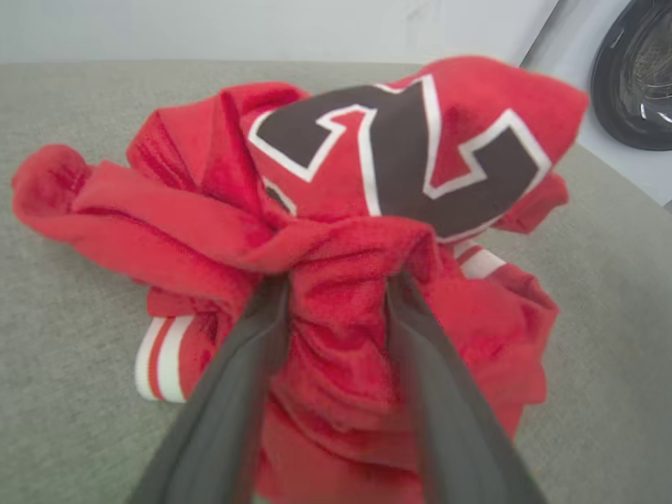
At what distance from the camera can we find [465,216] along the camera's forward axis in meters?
0.094

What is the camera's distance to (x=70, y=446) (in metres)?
0.104

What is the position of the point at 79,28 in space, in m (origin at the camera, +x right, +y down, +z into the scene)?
(-0.295, -0.257, 0.383)

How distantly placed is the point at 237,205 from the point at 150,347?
5.6 centimetres

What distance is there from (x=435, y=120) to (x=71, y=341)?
13.8 centimetres

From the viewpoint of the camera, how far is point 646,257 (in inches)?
10.90

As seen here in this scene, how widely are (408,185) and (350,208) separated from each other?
16mm

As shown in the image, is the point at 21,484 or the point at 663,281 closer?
the point at 21,484

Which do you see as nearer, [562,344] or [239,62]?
[562,344]

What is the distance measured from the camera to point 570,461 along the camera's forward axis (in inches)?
5.81

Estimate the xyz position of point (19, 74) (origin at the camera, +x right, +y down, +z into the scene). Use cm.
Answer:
(-21.5, -12.0, 22.6)

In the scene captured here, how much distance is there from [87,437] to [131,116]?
0.185 meters

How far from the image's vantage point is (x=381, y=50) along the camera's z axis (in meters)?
0.631

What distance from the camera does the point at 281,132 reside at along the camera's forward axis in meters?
0.094

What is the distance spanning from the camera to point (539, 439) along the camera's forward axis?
149 millimetres

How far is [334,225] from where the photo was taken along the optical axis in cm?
8.4

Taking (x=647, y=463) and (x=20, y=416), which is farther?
(x=647, y=463)

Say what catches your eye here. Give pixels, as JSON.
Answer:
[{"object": "white washing machine", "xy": [579, 132]}]
